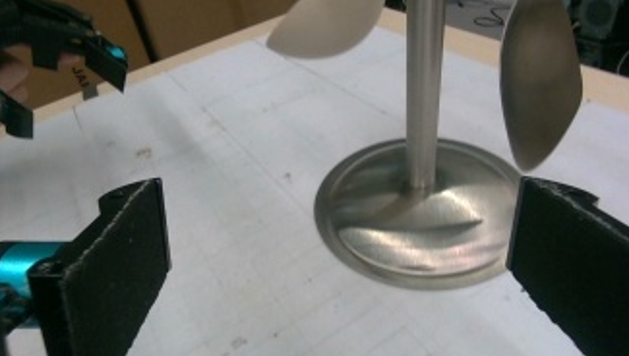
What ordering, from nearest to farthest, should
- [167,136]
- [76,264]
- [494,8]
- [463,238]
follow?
1. [76,264]
2. [463,238]
3. [167,136]
4. [494,8]

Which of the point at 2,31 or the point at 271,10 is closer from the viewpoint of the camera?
the point at 2,31

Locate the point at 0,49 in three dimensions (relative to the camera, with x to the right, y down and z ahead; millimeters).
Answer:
(-223, -92, 288)

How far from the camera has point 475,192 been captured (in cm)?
28.7

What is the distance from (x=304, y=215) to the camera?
0.998 ft

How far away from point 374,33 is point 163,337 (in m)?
0.437

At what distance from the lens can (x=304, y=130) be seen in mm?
390

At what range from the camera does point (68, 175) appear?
0.391m

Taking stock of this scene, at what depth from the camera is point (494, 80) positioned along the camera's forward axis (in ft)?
1.345

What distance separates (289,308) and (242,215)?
9.1cm

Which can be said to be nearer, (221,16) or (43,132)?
(43,132)

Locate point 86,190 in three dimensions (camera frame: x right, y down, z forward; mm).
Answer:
(-205, 11, 367)

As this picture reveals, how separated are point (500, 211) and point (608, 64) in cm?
151.9

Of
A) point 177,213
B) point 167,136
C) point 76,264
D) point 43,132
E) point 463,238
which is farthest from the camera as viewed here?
point 43,132

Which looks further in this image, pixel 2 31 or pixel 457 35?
pixel 457 35

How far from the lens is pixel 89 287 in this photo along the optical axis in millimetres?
64

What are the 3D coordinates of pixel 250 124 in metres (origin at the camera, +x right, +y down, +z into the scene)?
(-0.063, -0.052, 0.412)

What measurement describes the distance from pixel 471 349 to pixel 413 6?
0.174m

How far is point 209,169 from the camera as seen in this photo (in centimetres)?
36.4

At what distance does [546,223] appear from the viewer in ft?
0.287

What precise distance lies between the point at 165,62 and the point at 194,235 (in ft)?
1.336

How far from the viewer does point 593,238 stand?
0.075 m

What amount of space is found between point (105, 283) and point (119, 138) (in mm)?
405
